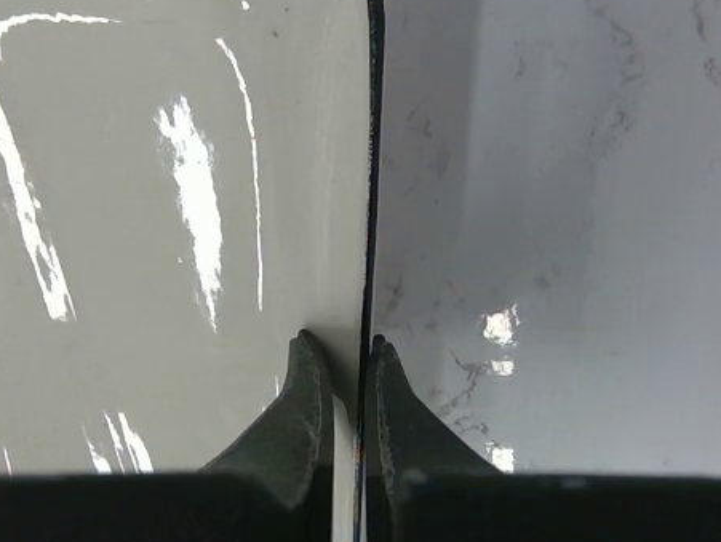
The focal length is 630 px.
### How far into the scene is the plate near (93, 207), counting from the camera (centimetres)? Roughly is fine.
Around 16 centimetres.

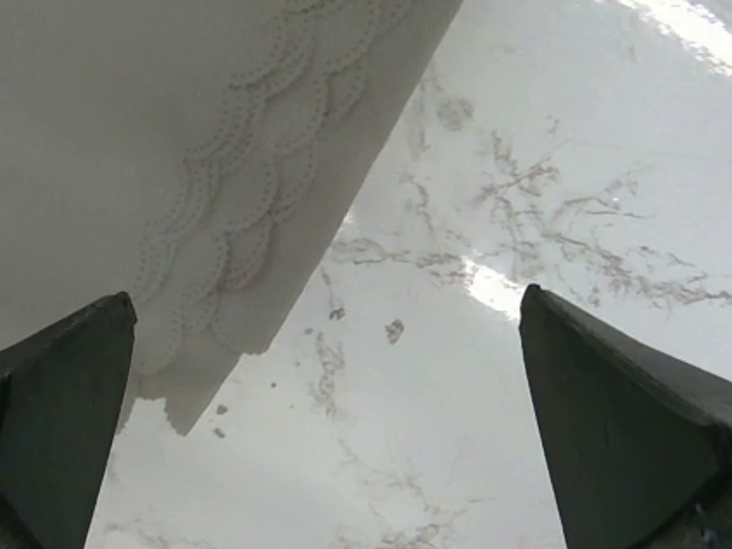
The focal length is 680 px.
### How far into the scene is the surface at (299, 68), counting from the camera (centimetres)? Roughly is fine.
Around 24 centimetres.

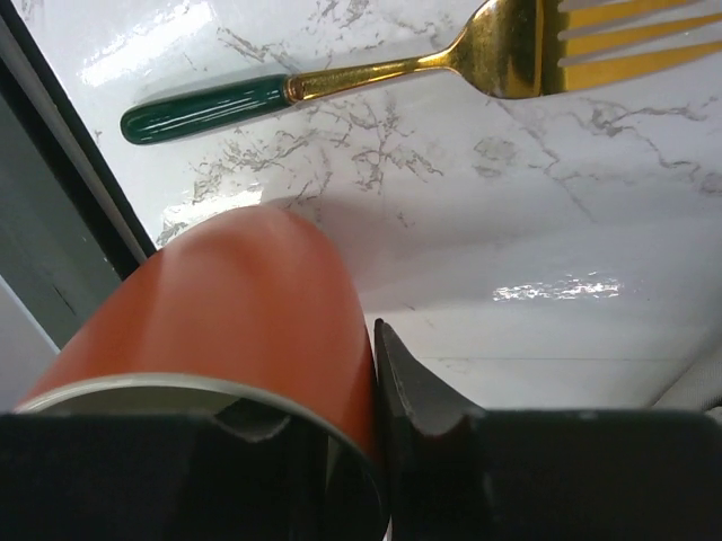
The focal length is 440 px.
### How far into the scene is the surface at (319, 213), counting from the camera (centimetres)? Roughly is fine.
Around 17 centimetres.

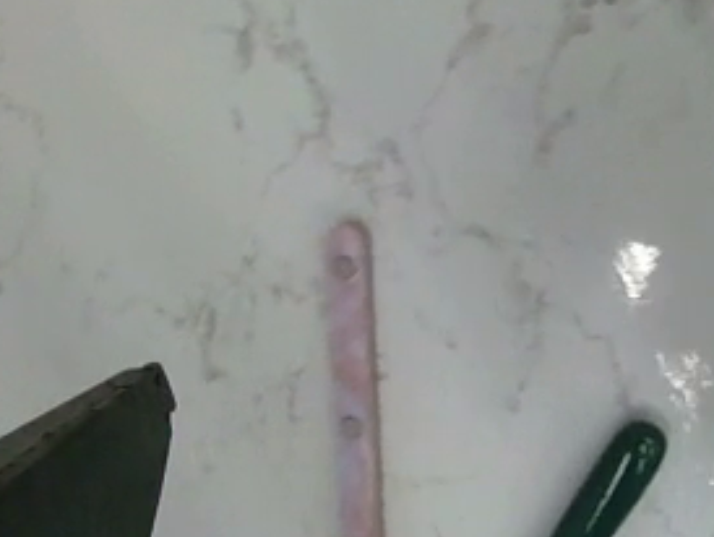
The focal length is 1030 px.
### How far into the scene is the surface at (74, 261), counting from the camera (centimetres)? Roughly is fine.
Around 33 centimetres.

